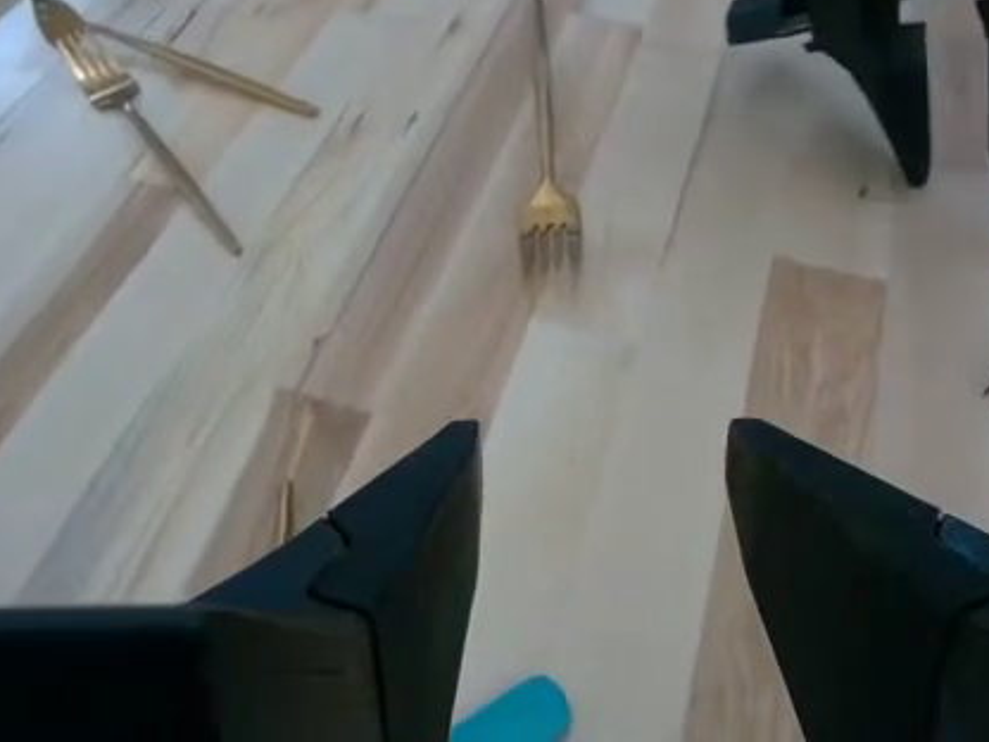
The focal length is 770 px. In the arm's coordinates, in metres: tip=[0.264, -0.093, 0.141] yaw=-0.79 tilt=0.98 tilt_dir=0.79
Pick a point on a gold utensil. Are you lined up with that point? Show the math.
Gold utensil: at (108, 84)
Where the gripper would land if lowered straight down: (581, 683)
Offset right in the picture ~ -0.244 m
Offset up in the picture ~ 0.298 m
Picture right, in the arm's axes = (cos(yaw), sin(yaw)) = (cos(-0.79), sin(-0.79)) = (0.704, -0.710)
Picture up, in the arm's axes = (-sin(yaw), cos(yaw)) = (0.710, 0.704)
Move = offset right * picture right + offset up * picture up = -0.244 * (0.704, -0.710) + 0.298 * (0.710, 0.704) = (0.040, 0.383) m
Target = tip + move = (0.264, -0.093) + (0.040, 0.383) = (0.304, 0.290) m
Distance to move = sqrt(0.040**2 + 0.383**2) = 0.385 m
Lined up (within 0.02 m)? 0.385 >= 0.02, so no
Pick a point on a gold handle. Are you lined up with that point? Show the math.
Gold handle: at (181, 174)
Where the gripper would land if lowered straight down: (581, 683)
Offset right in the picture ~ -0.185 m
Offset up in the picture ~ 0.227 m
Picture right, in the arm's axes = (cos(yaw), sin(yaw)) = (cos(-0.79), sin(-0.79)) = (0.704, -0.710)
Picture up, in the arm's axes = (-sin(yaw), cos(yaw)) = (0.710, 0.704)
Move = offset right * picture right + offset up * picture up = -0.185 * (0.704, -0.710) + 0.227 * (0.710, 0.704) = (0.031, 0.291) m
Target = tip + move = (0.264, -0.093) + (0.031, 0.291) = (0.295, 0.198) m
Distance to move = sqrt(0.031**2 + 0.291**2) = 0.293 m
Lined up (within 0.02 m)? 0.293 >= 0.02, so no
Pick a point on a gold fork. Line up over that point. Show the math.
Gold fork: at (552, 215)
Where the gripper would land if lowered straight down: (581, 683)
Offset right in the picture ~ -0.006 m
Offset up in the picture ~ 0.192 m
Picture right, in the arm's axes = (cos(yaw), sin(yaw)) = (cos(-0.79), sin(-0.79)) = (0.704, -0.710)
Picture up, in the arm's axes = (-sin(yaw), cos(yaw)) = (0.710, 0.704)
Move = offset right * picture right + offset up * picture up = -0.006 * (0.704, -0.710) + 0.192 * (0.710, 0.704) = (0.132, 0.139) m
Target = tip + move = (0.264, -0.093) + (0.132, 0.139) = (0.396, 0.046) m
Distance to move = sqrt(0.132**2 + 0.139**2) = 0.192 m
Lined up before the move (within 0.02 m)? 0.192 >= 0.02, so no
